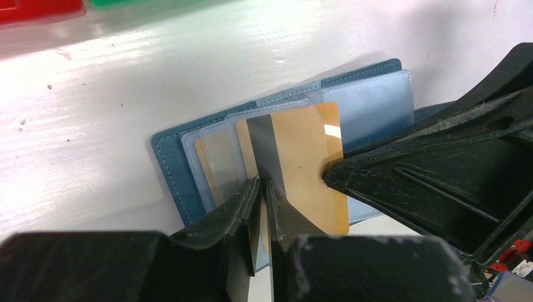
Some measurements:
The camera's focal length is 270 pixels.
Without touching the camera, which way should the card holder near (166,157) be moved sideways so that it's centred horizontally in the frame?
A: right B: left
A
So in this shot, is the card holder near (166,157) right or left of the gold-brown card near (302,163)?
A: left B: right
A
